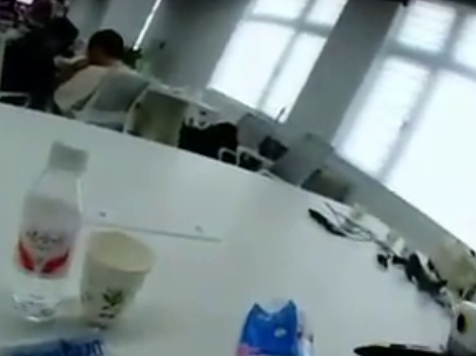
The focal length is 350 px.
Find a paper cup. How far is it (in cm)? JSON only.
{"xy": [114, 276], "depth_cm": 31.4}
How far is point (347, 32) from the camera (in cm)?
282.8
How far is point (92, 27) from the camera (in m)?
5.113
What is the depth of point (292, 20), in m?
3.492
